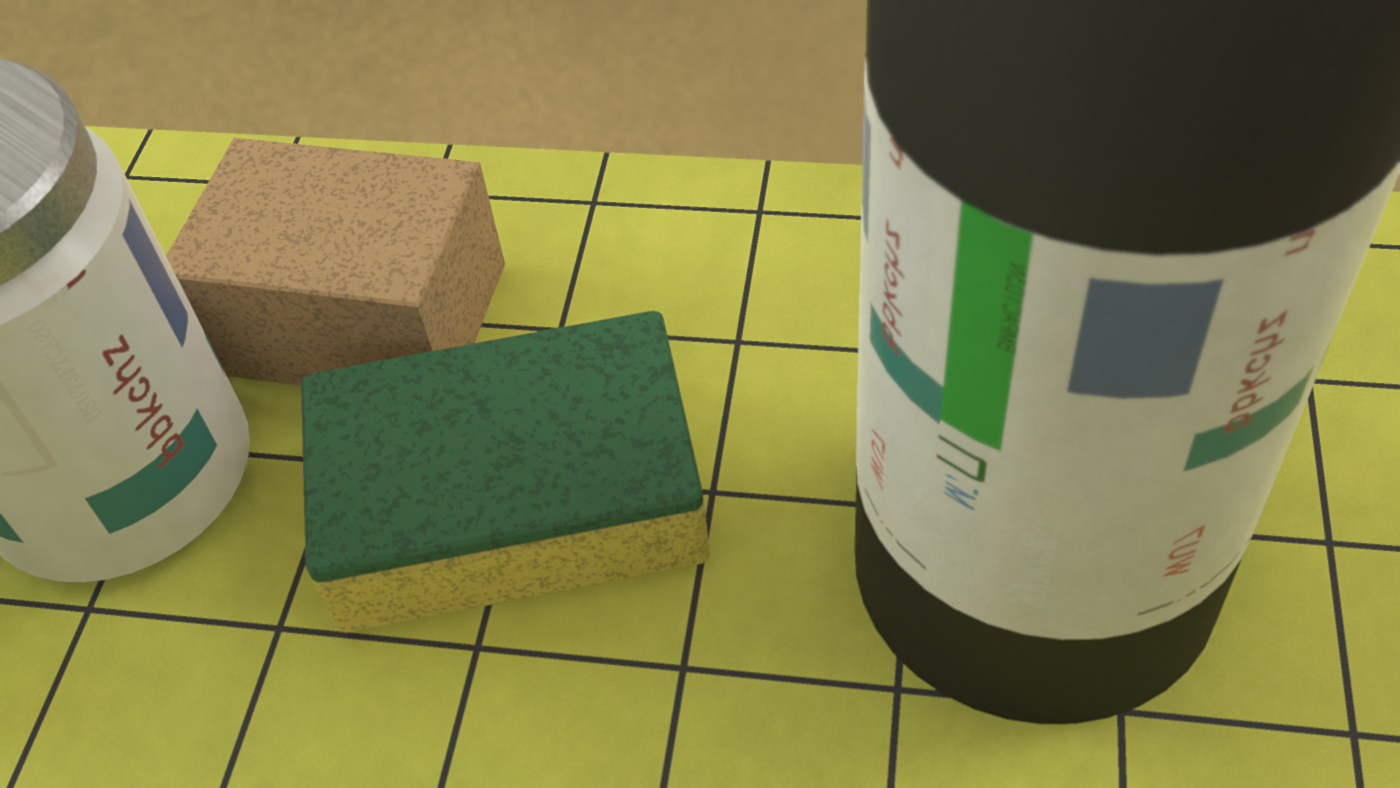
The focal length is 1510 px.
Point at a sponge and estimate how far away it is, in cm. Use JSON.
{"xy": [498, 472], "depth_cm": 35.9}
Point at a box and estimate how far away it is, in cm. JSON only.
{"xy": [336, 257], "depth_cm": 39.0}
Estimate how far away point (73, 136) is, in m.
0.314
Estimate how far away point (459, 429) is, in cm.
36.8
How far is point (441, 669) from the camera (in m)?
0.362
